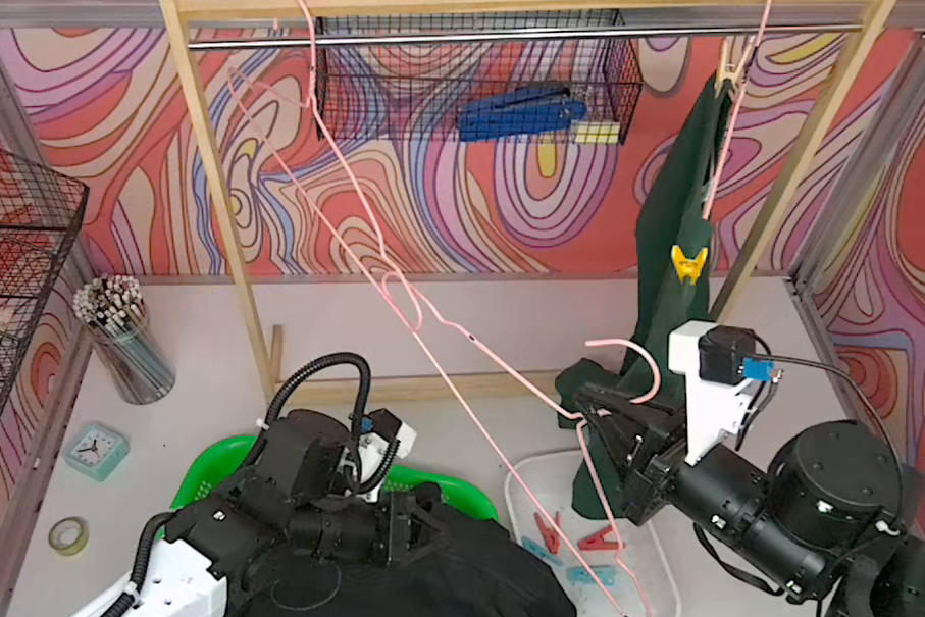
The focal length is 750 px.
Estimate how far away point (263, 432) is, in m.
0.618
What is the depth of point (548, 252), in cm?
122.4
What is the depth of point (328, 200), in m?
1.146
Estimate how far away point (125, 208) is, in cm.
115.9
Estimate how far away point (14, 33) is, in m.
0.943
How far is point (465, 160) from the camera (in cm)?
111.1
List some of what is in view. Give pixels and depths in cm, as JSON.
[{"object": "blue item in basket", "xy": [503, 116], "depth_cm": 83.6}, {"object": "clear pencil cup", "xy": [116, 313], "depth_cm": 94.2}]
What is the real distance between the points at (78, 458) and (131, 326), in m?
0.195
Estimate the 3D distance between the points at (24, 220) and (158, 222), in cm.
20.5
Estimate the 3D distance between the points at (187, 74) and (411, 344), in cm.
30.7
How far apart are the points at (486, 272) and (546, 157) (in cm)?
23.4
